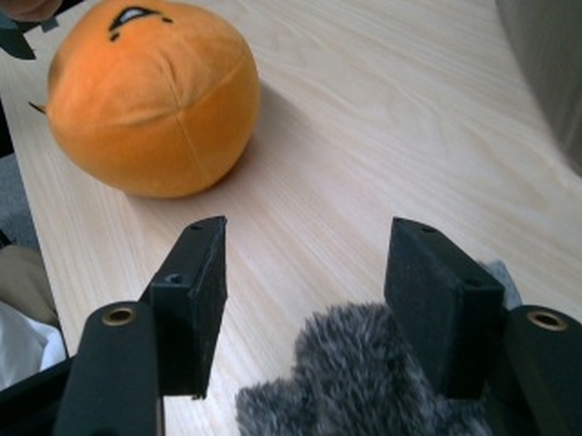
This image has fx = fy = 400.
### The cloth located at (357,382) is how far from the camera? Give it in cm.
The cloth located at (357,382) sits about 15.1 centimetres away.

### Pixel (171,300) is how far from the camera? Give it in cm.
Pixel (171,300) sits about 7.2 centimetres away.

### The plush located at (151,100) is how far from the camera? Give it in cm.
The plush located at (151,100) sits about 18.0 centimetres away.

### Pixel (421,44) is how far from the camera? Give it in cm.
Pixel (421,44) sits about 29.7 centimetres away.

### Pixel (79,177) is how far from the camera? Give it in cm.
Pixel (79,177) sits about 29.6 centimetres away.

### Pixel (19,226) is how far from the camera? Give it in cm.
Pixel (19,226) sits about 131.2 centimetres away.

